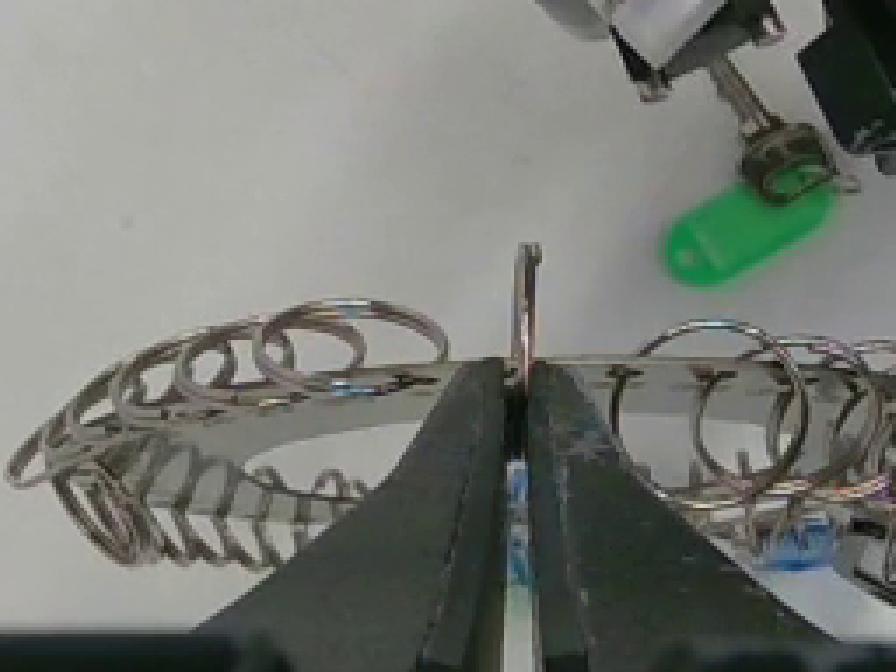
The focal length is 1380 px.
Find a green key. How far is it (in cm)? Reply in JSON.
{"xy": [729, 232], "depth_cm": 36.5}
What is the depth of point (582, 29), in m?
0.200
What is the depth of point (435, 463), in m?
0.113
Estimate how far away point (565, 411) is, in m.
0.128
